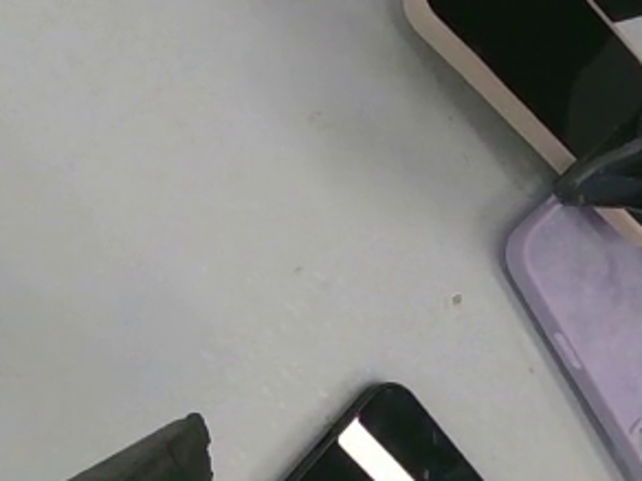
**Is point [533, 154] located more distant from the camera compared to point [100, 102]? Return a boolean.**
true

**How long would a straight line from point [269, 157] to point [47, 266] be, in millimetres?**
79 mm

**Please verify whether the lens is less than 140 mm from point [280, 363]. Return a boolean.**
false

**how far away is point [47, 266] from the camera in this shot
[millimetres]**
261 mm

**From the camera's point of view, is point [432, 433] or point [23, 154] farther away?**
point [432, 433]

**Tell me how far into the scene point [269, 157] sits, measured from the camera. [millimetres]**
298 mm

